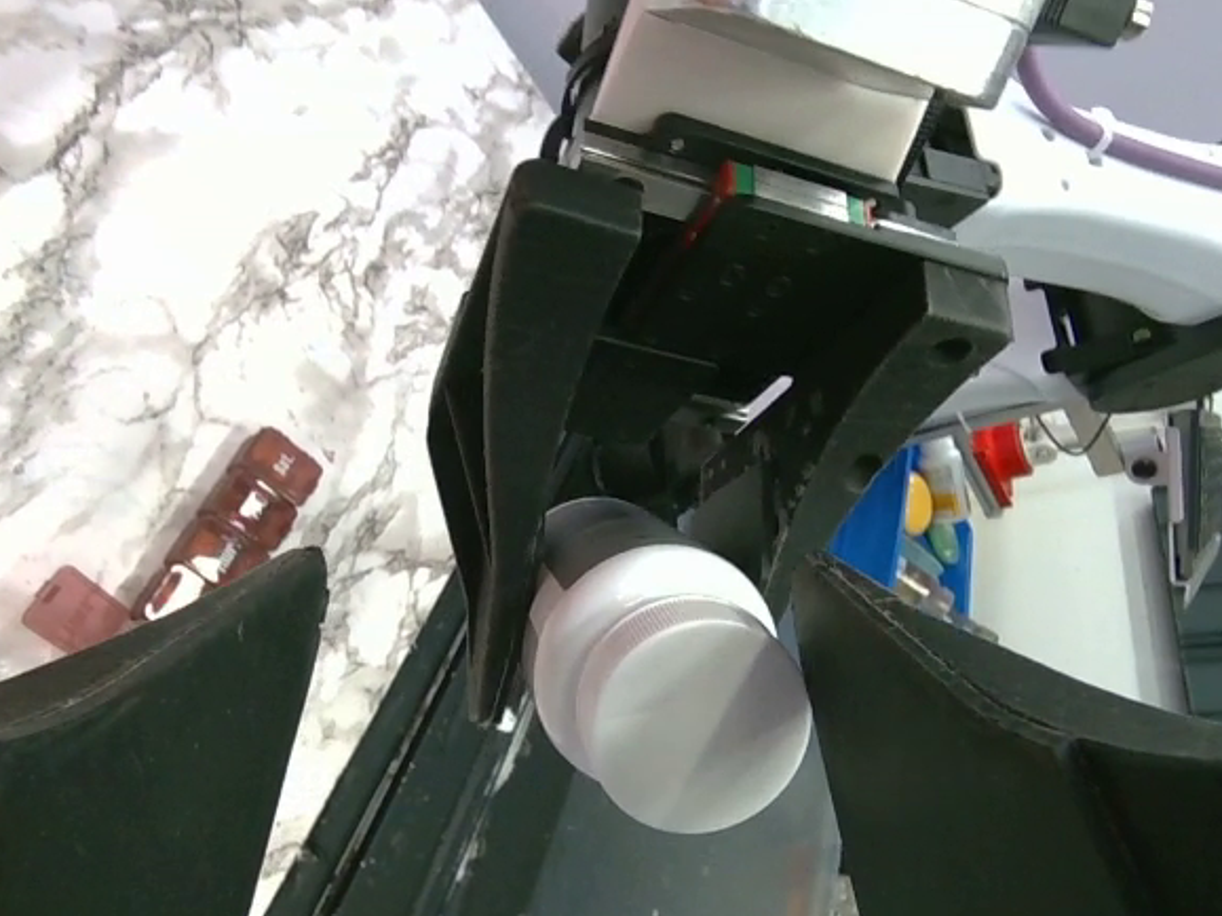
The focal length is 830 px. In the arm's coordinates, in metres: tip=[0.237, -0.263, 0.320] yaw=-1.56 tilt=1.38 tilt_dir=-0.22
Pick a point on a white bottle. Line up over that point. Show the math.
White bottle: pixel (665, 684)
Going straight down, the gripper lands at: (18, 700)
Error right in the picture ≈ 0.009 m
Error up in the picture ≈ -0.021 m
Picture right, in the arm's axes = (cos(yaw), sin(yaw)) = (cos(-1.56), sin(-1.56)) = (0.011, -1.000)
Picture up, in the arm's axes = (-sin(yaw), cos(yaw)) = (1.000, 0.011)
Move = error right · picture right + error up · picture up = 0.009 · (0.011, -1.000) + (-0.021) · (1.000, 0.011) = (-0.021, -0.009) m
New position = tip + move = (0.237, -0.263) + (-0.021, -0.009) = (0.216, -0.272) m
Distance to move = √((-0.021)² + (-0.009)²) = 0.023 m
Lined up before the move (within 0.02 m)? 0.023 ≥ 0.02, so no
